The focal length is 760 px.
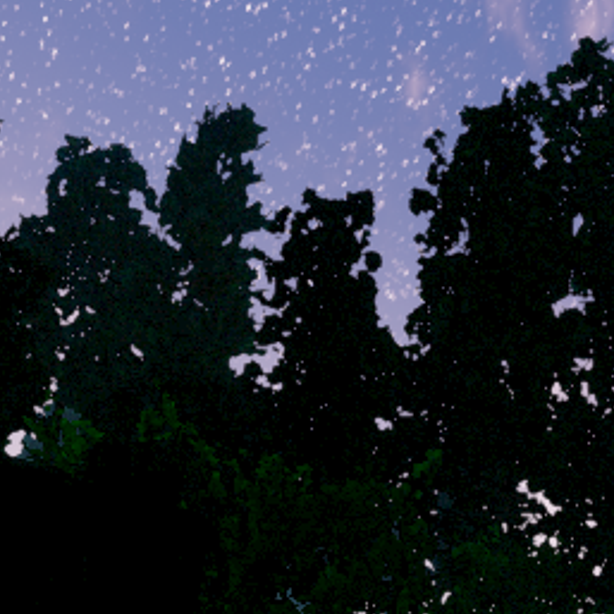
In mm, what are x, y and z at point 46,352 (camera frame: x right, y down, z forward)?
(-23125, 4321, 69121)

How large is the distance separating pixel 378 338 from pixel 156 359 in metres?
34.3

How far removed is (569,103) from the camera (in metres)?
57.4

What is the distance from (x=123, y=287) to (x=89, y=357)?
993cm

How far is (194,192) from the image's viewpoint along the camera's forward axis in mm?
84081

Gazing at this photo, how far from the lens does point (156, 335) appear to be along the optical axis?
226 feet

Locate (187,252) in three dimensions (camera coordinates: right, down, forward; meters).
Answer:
(-12.18, -5.09, 80.53)

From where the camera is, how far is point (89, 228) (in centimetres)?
8260

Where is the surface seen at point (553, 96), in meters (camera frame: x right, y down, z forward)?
(18.73, -15.57, 61.60)

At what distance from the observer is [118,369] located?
238 feet

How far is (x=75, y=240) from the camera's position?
269ft

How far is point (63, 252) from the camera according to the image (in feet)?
269

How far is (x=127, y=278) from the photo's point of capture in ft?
243

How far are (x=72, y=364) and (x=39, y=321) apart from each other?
211 inches

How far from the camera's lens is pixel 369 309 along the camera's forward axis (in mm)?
43660
